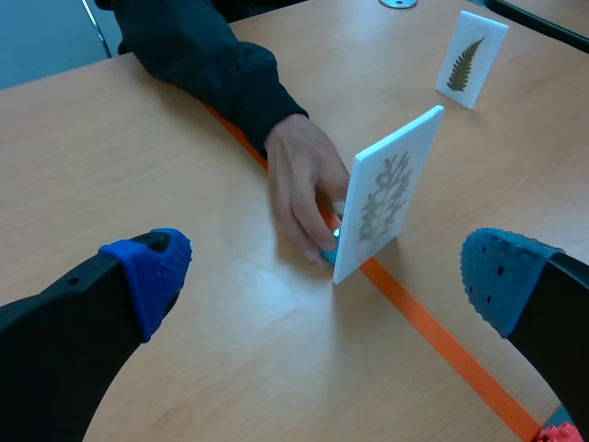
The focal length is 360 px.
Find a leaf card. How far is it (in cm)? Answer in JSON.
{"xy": [477, 37], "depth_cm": 44.8}
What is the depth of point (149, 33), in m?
0.455
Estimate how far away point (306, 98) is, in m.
0.488
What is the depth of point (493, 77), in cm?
52.2
